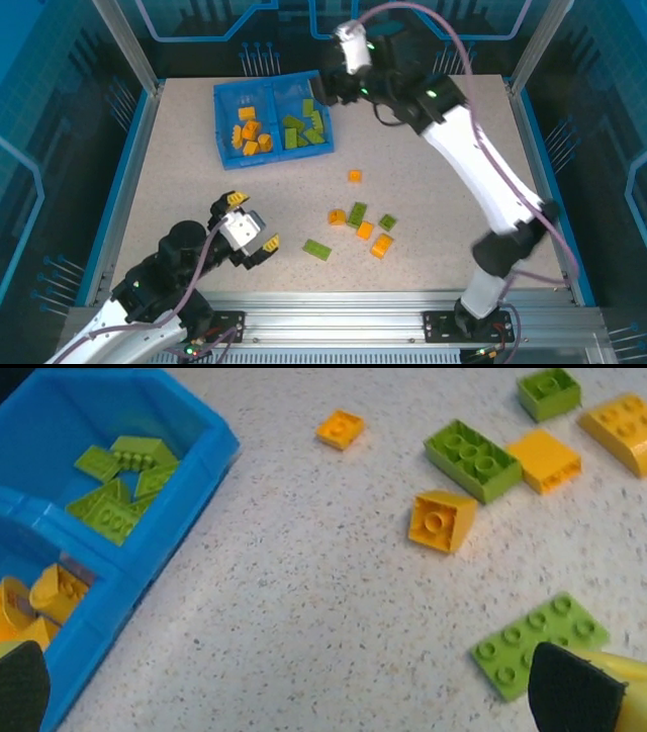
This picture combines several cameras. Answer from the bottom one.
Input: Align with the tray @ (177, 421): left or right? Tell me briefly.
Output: Left for the tray @ (177, 421).
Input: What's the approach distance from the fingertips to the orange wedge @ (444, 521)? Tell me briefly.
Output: Approximately 21.4cm.
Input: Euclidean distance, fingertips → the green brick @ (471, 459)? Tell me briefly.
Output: roughly 28.9cm
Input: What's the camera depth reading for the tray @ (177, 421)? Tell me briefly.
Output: 45.2cm or so.
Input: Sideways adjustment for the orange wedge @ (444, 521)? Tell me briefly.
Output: About 10.1cm right, I think.
